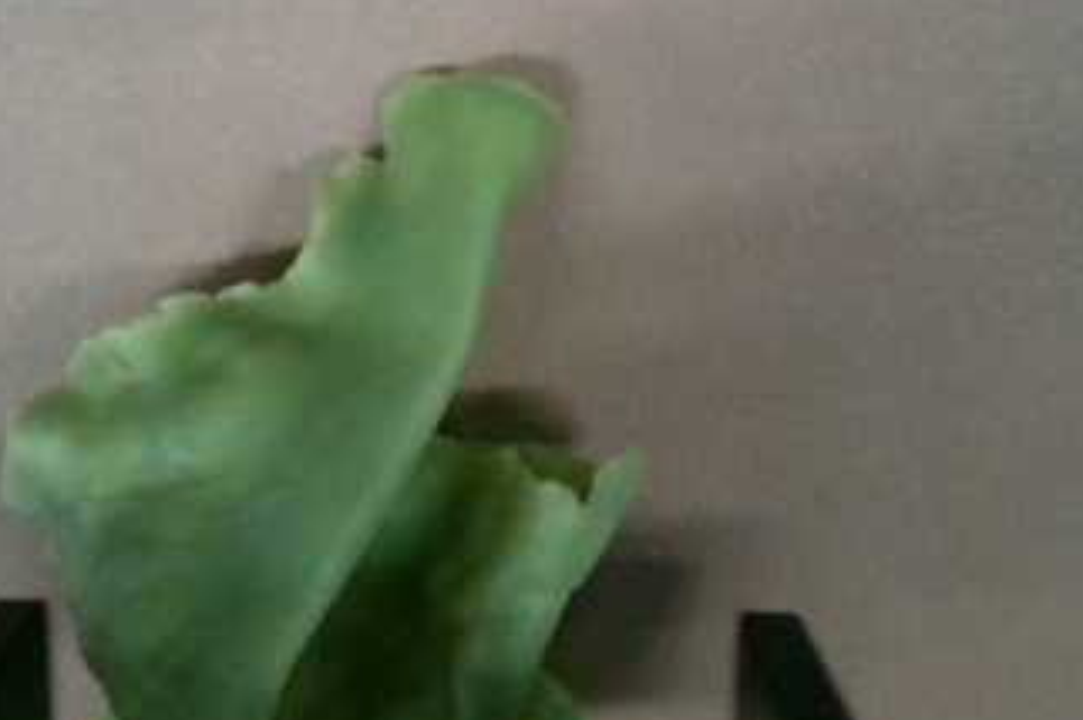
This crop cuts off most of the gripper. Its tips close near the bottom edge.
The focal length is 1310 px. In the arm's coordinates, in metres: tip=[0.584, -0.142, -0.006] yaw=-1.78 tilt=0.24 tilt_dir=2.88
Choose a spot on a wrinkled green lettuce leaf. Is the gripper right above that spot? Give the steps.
Wrinkled green lettuce leaf: at (348, 620)
Spot straight below the gripper: (392, 685)
Offset right in the image: about -0.001 m
Offset up in the image: about 0.029 m
Image right, in the arm's axes = (cos(yaw), sin(yaw)) = (cos(-1.78), sin(-1.78)) = (-0.208, -0.978)
Image up, in the arm's axes = (-sin(yaw), cos(yaw)) = (0.978, -0.208)
Move = offset right * image right + offset up * image up = -0.001 * (-0.208, -0.978) + 0.029 * (0.978, -0.208) = (0.029, -0.005) m
New position = tip + move = (0.584, -0.142) + (0.029, -0.005) = (0.613, -0.147) m
Distance to move = sqrt(0.029^2 + (-0.005)^2) = 0.029 m
Lined up (within 0.02 m)? 0.029 >= 0.02, so no
